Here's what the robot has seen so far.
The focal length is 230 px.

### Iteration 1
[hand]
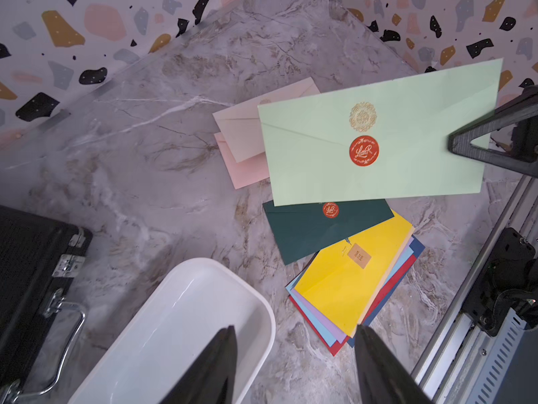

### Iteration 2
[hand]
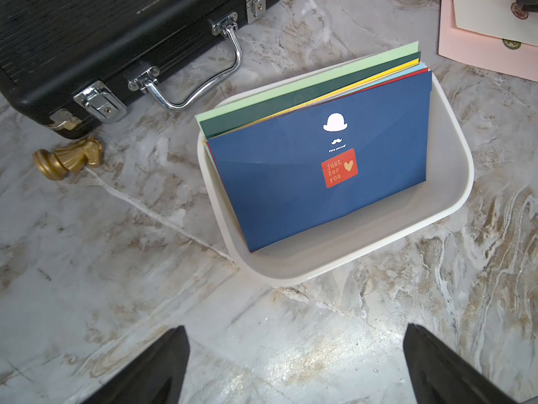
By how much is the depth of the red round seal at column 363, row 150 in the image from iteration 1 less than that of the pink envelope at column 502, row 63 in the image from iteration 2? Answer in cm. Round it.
10 centimeters
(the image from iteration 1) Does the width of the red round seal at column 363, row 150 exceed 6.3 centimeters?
no
